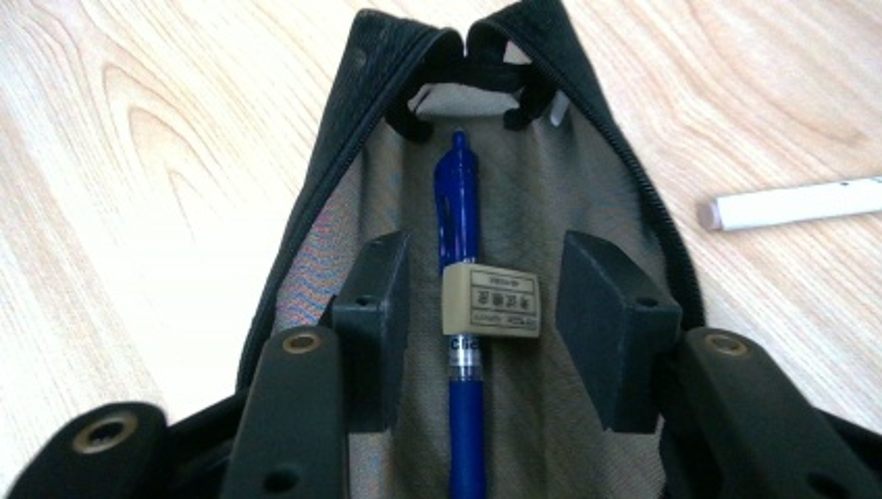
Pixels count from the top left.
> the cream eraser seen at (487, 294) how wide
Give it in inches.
0.9 in
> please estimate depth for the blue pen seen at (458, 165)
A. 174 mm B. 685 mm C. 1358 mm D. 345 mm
A. 174 mm
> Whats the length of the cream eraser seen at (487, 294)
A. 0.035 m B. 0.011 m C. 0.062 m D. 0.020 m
A. 0.035 m
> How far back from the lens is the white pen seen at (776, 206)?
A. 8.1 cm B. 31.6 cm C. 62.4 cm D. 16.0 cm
D. 16.0 cm
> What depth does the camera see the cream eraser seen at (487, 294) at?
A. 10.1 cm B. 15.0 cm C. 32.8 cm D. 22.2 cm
B. 15.0 cm
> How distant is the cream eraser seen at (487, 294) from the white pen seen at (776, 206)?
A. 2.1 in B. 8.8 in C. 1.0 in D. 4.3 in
D. 4.3 in
